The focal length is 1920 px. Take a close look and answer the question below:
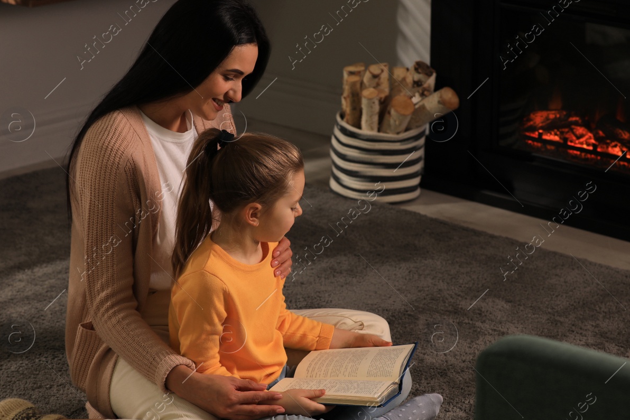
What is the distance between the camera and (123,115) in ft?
10.7

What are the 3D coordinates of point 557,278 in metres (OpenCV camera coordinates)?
(0.65, 0.18, 5.11)

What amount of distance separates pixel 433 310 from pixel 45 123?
2.78 metres

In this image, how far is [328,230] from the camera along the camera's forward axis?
19.1ft

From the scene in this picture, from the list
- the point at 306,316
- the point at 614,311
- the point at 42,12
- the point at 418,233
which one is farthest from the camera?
the point at 42,12

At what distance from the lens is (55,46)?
7032mm

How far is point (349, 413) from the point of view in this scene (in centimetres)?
349

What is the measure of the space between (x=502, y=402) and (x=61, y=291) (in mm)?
3060

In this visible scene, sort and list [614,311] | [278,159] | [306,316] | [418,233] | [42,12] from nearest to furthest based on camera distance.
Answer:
[278,159] < [306,316] < [614,311] < [418,233] < [42,12]

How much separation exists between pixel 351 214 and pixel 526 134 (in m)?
0.70

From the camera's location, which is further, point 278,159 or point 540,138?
point 540,138

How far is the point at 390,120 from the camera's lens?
20.6 feet

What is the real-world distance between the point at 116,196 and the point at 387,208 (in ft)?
10.1

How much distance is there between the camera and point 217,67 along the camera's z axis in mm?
3182

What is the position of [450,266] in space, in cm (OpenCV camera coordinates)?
(37, 15, 529)

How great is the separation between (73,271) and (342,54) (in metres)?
4.28

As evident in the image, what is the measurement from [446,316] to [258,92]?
3.74 m

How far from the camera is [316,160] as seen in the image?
7210 millimetres

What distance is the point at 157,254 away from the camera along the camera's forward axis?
3.36 meters

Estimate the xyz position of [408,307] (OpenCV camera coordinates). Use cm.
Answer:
(23, 24, 478)

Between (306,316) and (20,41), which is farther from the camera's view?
(20,41)

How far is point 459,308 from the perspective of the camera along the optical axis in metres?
4.74
